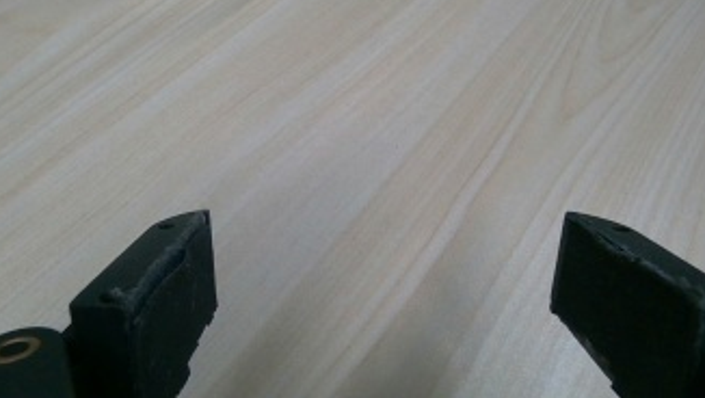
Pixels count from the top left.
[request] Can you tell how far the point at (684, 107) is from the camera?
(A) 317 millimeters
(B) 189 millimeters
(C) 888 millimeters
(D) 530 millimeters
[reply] B
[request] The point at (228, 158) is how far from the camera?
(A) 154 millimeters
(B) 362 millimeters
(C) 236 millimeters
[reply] A
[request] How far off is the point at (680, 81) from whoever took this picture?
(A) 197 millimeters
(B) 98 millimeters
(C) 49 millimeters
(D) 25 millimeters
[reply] A
